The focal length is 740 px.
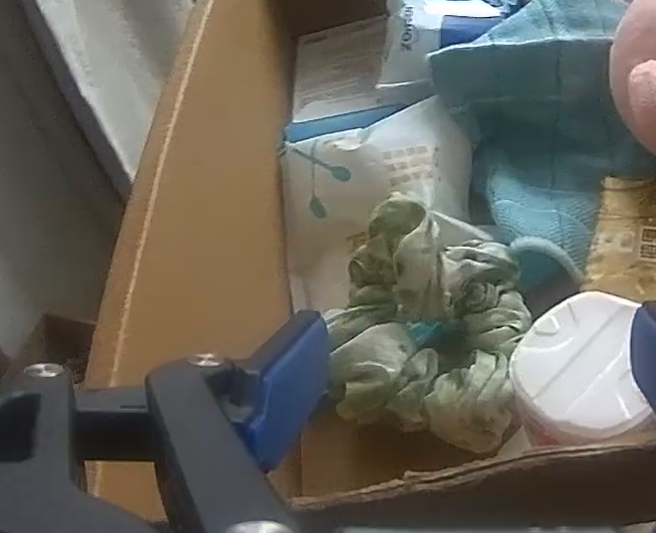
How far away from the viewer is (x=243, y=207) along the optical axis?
295 millimetres

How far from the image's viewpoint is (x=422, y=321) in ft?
0.91

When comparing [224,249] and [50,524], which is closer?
[50,524]

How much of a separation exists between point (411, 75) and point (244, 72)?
91mm

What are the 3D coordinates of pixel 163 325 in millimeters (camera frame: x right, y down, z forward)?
(-46, 17, 204)

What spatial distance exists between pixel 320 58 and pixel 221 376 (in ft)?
1.26

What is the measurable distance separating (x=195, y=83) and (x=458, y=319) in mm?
135

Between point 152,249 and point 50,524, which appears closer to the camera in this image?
point 50,524

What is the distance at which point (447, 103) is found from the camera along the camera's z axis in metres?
0.36

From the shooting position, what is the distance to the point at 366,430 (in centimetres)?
29.2

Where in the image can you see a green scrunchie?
(434, 320)

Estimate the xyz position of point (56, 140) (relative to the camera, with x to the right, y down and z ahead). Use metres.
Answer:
(-0.333, -0.140, 0.849)

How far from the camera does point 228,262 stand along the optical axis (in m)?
0.26

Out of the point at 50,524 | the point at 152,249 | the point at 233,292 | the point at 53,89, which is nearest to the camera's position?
the point at 50,524

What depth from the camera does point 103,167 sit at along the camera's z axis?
892mm

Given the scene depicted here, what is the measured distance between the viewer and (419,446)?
280 mm

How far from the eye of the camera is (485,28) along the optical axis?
0.37m

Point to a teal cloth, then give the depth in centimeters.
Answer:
(544,91), 34.4 centimeters

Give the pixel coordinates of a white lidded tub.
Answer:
[583, 380]

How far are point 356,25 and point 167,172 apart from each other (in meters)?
0.28
